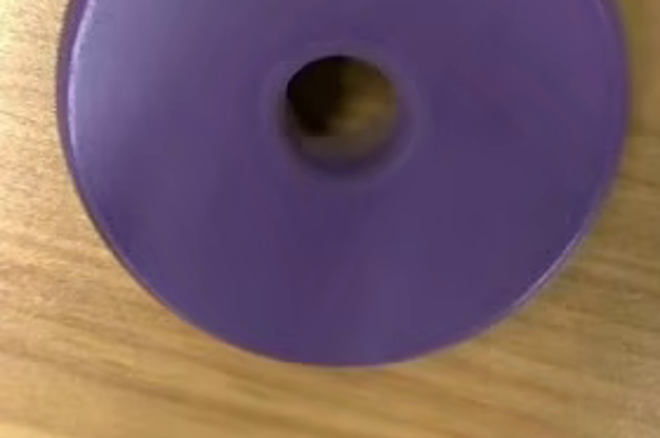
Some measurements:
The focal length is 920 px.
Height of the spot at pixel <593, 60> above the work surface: 2.0 cm
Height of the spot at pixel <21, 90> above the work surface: 0.0 cm
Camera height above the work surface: 13.5 cm
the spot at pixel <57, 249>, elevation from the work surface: 0.0 cm
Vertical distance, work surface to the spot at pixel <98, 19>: 2.0 cm
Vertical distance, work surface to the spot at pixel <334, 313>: 1.9 cm
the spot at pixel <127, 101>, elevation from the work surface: 2.0 cm
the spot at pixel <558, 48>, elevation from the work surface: 2.1 cm
